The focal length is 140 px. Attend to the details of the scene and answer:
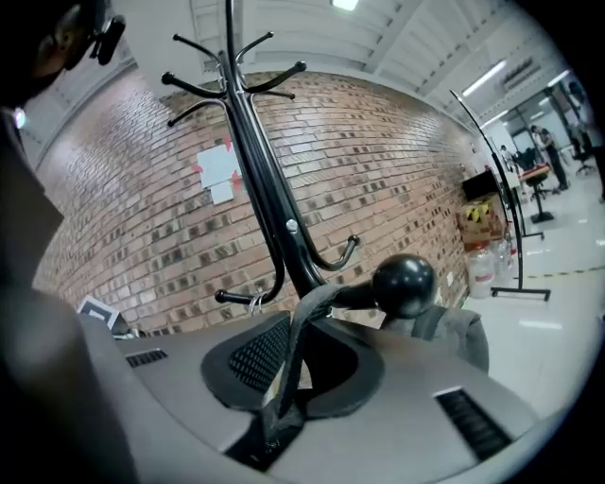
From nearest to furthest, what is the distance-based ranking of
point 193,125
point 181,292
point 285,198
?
point 285,198, point 181,292, point 193,125

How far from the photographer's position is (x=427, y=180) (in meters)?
0.807

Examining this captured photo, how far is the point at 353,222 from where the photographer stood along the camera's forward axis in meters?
0.622

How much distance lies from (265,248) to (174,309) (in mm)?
466

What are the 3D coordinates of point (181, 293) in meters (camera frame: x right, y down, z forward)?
(-0.469, 0.213, 0.451)

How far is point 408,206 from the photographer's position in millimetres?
716

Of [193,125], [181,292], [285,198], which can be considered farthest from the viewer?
[193,125]

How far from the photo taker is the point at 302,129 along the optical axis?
64.2cm

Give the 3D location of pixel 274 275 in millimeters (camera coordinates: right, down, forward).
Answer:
(-98, 137, 531)

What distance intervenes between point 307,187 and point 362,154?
1.365 ft

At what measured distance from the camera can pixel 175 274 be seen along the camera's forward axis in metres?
0.454

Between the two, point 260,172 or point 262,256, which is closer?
point 260,172

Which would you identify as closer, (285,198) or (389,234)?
(285,198)

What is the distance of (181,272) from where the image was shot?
46.1cm

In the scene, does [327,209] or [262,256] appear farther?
[327,209]

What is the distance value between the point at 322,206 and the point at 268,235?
48.2cm

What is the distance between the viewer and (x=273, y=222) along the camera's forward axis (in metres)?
0.146

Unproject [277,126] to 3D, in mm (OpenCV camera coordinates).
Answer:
(-118, -589, 620)

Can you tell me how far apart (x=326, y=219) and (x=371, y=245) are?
0.811 feet

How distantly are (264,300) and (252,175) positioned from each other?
0.151 metres

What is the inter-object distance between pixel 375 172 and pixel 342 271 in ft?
1.882

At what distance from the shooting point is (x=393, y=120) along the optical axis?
2.754ft

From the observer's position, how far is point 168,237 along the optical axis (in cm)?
46.6
